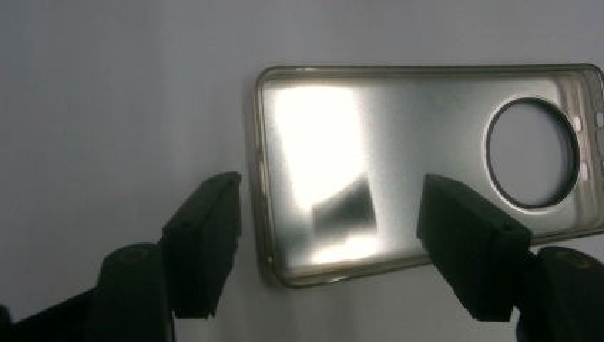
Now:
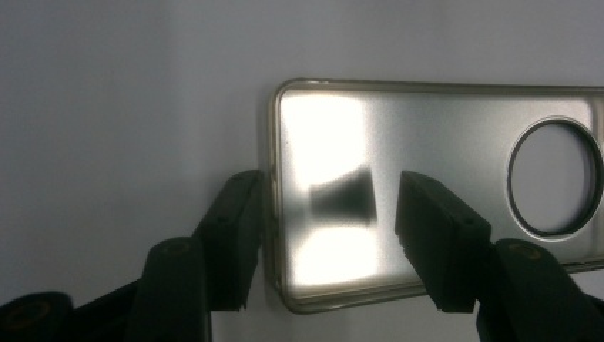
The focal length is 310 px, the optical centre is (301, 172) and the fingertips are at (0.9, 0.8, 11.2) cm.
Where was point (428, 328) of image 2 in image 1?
[429, 292]
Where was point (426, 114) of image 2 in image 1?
[403, 99]
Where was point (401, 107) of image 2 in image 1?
[377, 93]
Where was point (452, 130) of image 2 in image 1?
[428, 112]
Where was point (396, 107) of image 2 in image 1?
[373, 94]
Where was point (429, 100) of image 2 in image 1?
[403, 85]
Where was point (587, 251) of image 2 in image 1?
[573, 220]
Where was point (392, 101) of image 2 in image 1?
[368, 88]
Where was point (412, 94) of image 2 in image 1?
[386, 80]
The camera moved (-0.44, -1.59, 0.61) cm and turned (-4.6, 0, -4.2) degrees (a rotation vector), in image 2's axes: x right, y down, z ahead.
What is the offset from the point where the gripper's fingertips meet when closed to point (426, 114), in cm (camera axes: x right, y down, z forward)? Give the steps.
Match in image 1: (403, 99)
Lens distortion: small
Without the rotation = (403, 99) rotated by (4.6, 0, 4.2) degrees = (411, 80)
Disparity in y = 80 - 114 = -34 px
Pixels from centre = 80 - 172 = -92 px
Depth = (focal length · move down - pixels from centre · move ahead) / disparity = (310 · (-1.59) - (-92) · 0.61) / (-34) = (-492.9 - (-56.12)) / (-34) = -436.78 / (-34) = 12.8 cm
Right of the camera = (x - centre x) · depth / focal length = (426 - 301) · 12.8 / 310 = 5.2 cm
Down from the camera = (y - centre y) · depth / focal length = (114 - 172) · 12.8 / 310 = -2.4 cm
From the fingertips = (right, down, depth) - fingertips = (5.2, -2.4, 12.8) - (0.9, 0.8, 11.2) = (4.3, -3.2, 1.6) cm
Between the fingers? no
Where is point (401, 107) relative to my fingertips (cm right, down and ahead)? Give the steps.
Match in image 1: (377, 93)
Lens distortion: small
Without the rotation = (377, 93) rotated by (4.6, 0, 4.2) degrees = (385, 72)
Disparity in y = 72 - 107 = -35 px
Pixels from centre = 72 - 172 = -100 px
Depth = (focal length · move down - pixels from centre · move ahead) / disparity = (310 · (-1.59) - (-100) · 0.61) / (-35) = (-492.9 - (-61)) / (-35) = -431.9 / (-35) = 12.3 cm
Right of the camera = (x - centre x) · depth / focal length = (401 - 301) · 12.3 / 310 = 4.0 cm
Down from the camera = (y - centre y) · depth / focal length = (107 - 172) · 12.3 / 310 = -2.6 cm
From the fingertips = (right, down, depth) - fingertips = (4.0, -2.6, 12.3) - (0.9, 0.8, 11.2) = (3.1, -3.4, 1.1) cm
Between the fingers? no
